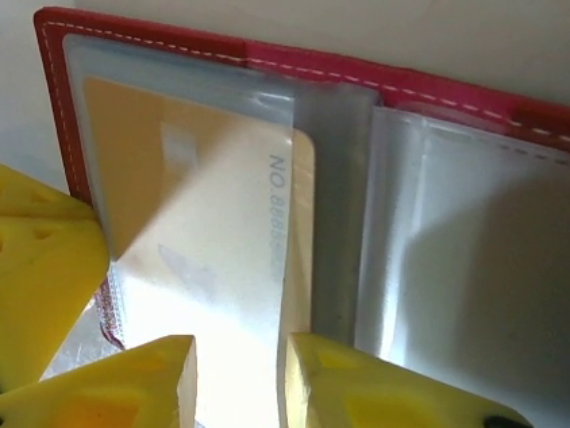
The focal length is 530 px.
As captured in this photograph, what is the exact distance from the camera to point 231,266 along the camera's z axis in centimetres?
10.1

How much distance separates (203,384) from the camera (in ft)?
0.422

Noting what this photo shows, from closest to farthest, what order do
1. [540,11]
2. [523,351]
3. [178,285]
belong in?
[540,11], [523,351], [178,285]

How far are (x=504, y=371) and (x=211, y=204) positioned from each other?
0.054 metres

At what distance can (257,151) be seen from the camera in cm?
8.4

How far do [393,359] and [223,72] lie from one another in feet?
0.187

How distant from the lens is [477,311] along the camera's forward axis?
0.274 ft

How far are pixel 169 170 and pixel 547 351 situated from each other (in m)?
0.068

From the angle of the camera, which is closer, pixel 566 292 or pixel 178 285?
pixel 566 292

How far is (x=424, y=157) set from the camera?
0.075 metres

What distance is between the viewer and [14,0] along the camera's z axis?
125mm

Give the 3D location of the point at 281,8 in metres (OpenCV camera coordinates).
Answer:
(-0.001, -0.032, 0.082)

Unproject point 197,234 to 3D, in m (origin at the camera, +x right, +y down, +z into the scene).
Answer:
(-0.017, 0.004, 0.103)

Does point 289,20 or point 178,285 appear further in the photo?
point 178,285

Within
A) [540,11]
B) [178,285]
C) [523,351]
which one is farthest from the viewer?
[178,285]

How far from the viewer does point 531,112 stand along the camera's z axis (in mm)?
66

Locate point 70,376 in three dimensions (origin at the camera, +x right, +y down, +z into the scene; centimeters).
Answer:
(-3.0, 2.2, 7.3)

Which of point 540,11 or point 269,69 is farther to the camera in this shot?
point 269,69

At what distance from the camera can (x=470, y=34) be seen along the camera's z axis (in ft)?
0.223

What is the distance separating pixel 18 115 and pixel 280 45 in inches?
4.06

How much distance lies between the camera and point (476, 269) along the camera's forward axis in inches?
3.16

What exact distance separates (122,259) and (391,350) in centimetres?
6.8

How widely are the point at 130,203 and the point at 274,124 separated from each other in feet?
0.159
